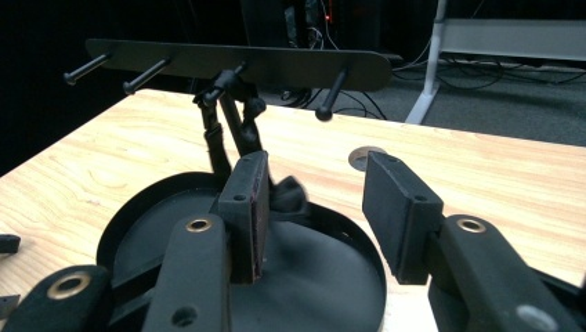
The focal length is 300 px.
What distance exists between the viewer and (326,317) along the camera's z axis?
243 millimetres

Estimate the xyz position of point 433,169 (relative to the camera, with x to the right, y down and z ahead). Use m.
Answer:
(0.161, 0.004, 0.344)

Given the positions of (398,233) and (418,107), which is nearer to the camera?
(398,233)

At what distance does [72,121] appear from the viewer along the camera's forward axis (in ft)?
3.540

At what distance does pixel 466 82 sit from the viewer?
159.7 centimetres

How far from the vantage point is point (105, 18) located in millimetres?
1130

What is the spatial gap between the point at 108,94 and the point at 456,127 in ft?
4.852

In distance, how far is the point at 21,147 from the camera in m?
0.956

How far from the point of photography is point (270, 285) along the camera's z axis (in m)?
0.271

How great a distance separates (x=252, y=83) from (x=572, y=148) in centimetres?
36.2

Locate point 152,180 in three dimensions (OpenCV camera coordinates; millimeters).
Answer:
(-195, 21, 418)

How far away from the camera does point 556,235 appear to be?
0.262 meters

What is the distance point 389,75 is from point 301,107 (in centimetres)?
155.1

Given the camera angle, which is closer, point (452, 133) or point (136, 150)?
point (452, 133)

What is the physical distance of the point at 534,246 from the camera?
0.848ft

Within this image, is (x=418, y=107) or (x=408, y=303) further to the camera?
(x=418, y=107)

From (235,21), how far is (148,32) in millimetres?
394
